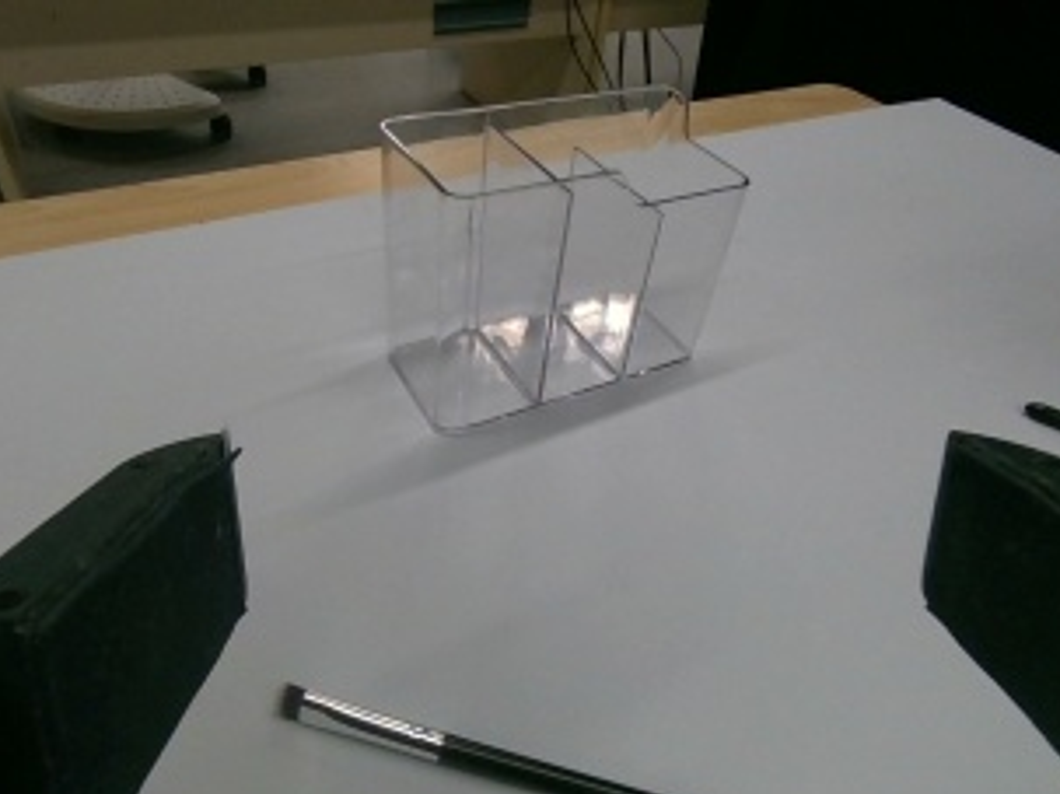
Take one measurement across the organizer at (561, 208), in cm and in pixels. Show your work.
True size: about 11.4 cm
Opposite edges: (549, 99), (582, 391)
Apparent size = sqrt((582 - 549)^2 + (391 - 99)^2) = 294 px
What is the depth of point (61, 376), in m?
0.30
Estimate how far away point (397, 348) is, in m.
0.31
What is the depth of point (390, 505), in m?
0.27
